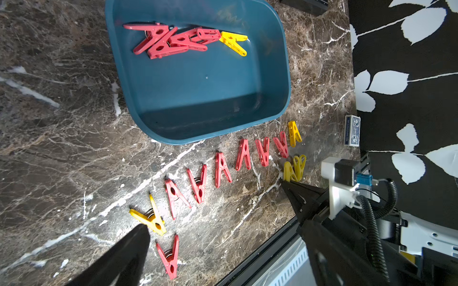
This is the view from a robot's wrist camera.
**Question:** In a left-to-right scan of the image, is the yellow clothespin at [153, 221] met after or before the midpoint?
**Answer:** before

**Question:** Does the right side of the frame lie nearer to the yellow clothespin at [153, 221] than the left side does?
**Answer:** no

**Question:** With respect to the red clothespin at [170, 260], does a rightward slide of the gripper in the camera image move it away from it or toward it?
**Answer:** away from it

